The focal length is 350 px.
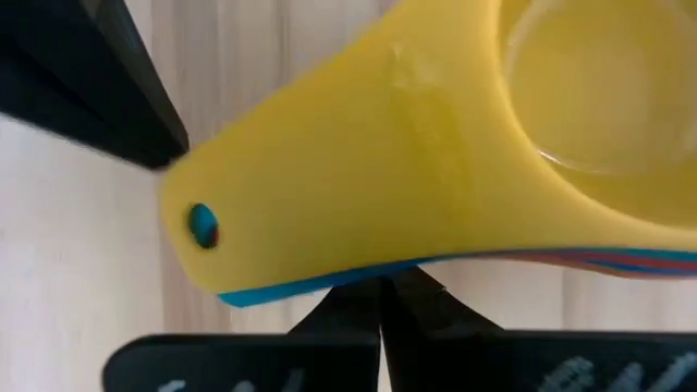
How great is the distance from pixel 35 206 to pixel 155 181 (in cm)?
5.4

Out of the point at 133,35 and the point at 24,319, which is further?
the point at 24,319

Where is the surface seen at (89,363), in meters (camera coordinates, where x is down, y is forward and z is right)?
(0.067, 0.142, -0.104)

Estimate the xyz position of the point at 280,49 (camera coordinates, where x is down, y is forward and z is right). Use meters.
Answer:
(-0.052, 0.123, -0.023)

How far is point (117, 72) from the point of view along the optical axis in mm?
61

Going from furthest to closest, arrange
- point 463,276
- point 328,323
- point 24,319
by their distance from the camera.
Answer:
point 24,319 > point 463,276 > point 328,323

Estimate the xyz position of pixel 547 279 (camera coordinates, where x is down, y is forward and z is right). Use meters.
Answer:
(0.027, 0.117, 0.067)

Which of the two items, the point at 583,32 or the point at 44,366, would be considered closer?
the point at 583,32

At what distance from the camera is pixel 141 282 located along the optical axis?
0.448 ft

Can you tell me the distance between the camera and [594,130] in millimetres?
100

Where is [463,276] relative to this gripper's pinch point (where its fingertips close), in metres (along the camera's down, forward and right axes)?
(0.008, 0.011, 0.030)

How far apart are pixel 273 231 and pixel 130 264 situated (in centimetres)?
10.4

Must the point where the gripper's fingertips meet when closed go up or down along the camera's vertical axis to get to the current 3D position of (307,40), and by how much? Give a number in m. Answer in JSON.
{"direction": "up", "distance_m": 0.073}

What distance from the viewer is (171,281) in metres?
0.135

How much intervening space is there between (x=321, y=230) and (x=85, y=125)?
0.049 meters

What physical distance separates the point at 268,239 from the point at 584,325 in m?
0.113

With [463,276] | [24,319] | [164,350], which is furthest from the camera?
[24,319]

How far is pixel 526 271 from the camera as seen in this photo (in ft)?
0.386

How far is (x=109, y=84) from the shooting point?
0.062 metres

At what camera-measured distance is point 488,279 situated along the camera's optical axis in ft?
0.392

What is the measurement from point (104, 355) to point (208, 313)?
0.050 metres

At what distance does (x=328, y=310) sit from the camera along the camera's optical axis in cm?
6.5

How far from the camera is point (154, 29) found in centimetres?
12.8

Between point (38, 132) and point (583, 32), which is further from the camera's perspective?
point (38, 132)

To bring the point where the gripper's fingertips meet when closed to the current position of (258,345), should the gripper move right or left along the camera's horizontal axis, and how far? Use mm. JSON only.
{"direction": "left", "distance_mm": 19}

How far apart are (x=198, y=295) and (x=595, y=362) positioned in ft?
0.423

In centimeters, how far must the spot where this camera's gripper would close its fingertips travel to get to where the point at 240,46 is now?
8.8
